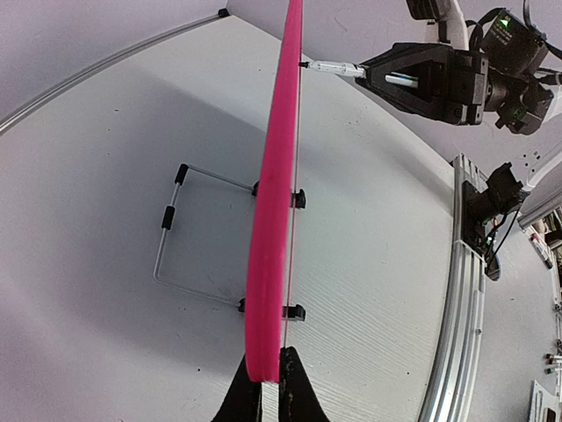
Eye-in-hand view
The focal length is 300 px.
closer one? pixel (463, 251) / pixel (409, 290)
pixel (409, 290)
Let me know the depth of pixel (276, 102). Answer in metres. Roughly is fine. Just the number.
0.07
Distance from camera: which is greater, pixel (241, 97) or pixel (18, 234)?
pixel (241, 97)
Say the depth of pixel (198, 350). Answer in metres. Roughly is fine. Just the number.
0.27
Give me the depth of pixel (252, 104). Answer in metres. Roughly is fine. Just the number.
0.50
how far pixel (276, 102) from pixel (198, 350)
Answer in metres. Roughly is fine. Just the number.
0.28
